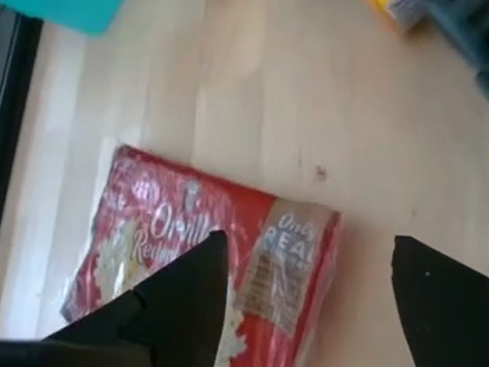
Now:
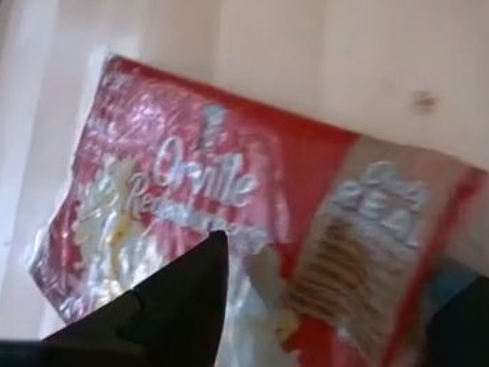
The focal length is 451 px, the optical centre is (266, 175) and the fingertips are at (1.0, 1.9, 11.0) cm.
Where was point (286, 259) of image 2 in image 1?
[237, 280]
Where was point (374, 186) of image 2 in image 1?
[284, 229]
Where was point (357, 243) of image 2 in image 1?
[277, 265]
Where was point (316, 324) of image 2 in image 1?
[254, 318]
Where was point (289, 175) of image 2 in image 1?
[238, 226]
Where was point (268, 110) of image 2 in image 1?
[226, 183]
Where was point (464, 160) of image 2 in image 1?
[330, 207]
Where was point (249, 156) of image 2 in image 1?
[214, 214]
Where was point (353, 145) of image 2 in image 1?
[273, 204]
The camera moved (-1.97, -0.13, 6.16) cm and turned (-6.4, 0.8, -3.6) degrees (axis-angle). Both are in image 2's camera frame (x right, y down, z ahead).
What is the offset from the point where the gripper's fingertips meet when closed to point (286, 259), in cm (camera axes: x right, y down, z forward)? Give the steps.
Match in image 1: (237, 280)
Lens distortion: small
Without the rotation = (237, 280) rotated by (6.4, -0.8, 3.6) degrees = (226, 226)
Disparity in x = 226 − 286 = -60 px
Pixels from centre = 226 − 266 = -40 px
Depth = (focal length × move right − pixels from centre × move ahead) / disparity = (451 × (-1.97) − (-40) × 6.16) / (-60) = (-888.47 − (-246.4)) / (-60) = -642.07 / (-60) = 10.7 cm
Right of the camera = (x − centre x) × depth / focal length = (286 − 266) × 10.7 / 451 = 0.5 cm
Down from the camera = (y − centre y) × depth / focal length = (259 − 175) × 10.7 / 451 = 2.0 cm
From the fingertips = (right, down, depth) − fingertips = (0.5, 2.0, 10.7) − (1.0, 1.9, 11.0) = (-0.5, 0.1, -0.3) cm
Between the fingers? yes
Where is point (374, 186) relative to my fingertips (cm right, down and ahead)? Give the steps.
Match in image 1: (284, 229)
Lens distortion: small
Without the rotation = (284, 229) rotated by (6.4, -0.8, 3.6) degrees = (276, 179)
Disparity in x = 276 − 374 = -98 px
Pixels from centre = 276 − 266 = 10 px
Depth = (focal length × move right − pixels from centre × move ahead) / disparity = (451 × (-1.97) − 10 × 6.16) / (-98) = (-888.47 − 61.6) / (-98) = -950.07 / (-98) = 9.7 cm
Right of the camera = (x − centre x) × depth / focal length = (374 − 266) × 9.7 / 451 = 2.3 cm
Down from the camera = (y − centre y) × depth / focal length = (186 − 175) × 9.7 / 451 = 0.2 cm
From the fingertips = (right, down, depth) − fingertips = (2.3, 0.2, 9.7) − (1.0, 1.9, 11.0) = (1.3, -1.7, -1.3) cm
Between the fingers? no
